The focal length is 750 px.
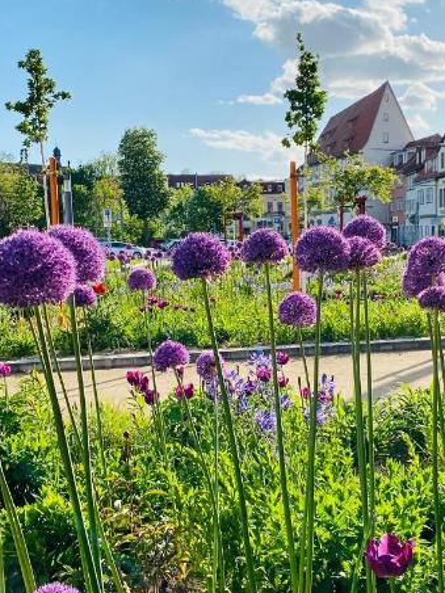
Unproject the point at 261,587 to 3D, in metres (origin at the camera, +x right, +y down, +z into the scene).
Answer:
(0.16, 1.17, 2.92)

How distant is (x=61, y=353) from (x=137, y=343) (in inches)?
55.2

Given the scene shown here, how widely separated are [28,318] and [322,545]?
1.59m

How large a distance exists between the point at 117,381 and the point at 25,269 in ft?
25.5

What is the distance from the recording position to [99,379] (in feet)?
30.9

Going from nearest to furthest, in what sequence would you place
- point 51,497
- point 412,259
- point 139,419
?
point 412,259 → point 51,497 → point 139,419

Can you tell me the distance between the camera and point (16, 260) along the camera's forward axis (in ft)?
4.78

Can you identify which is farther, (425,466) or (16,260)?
(425,466)

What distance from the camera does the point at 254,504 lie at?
329 centimetres

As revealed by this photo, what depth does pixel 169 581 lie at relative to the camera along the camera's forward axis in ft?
11.1

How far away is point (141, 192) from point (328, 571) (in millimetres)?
66947

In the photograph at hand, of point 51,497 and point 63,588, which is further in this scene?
point 51,497

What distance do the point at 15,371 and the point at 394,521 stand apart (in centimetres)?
780

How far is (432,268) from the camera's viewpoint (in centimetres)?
242

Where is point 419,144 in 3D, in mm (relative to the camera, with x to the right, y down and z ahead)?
(18346, -14021, 69697)

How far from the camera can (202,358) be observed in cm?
363

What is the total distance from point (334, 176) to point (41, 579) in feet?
76.0

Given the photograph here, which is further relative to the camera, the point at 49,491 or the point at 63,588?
the point at 49,491

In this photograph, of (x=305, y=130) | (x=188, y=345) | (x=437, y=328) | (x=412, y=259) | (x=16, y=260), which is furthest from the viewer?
(x=305, y=130)

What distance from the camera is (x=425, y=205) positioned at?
216 ft

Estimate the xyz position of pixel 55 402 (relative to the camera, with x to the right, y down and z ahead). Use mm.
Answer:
(-298, 191, 1346)

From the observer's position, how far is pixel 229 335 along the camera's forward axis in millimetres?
11350

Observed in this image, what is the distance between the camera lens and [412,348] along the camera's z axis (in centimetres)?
1088
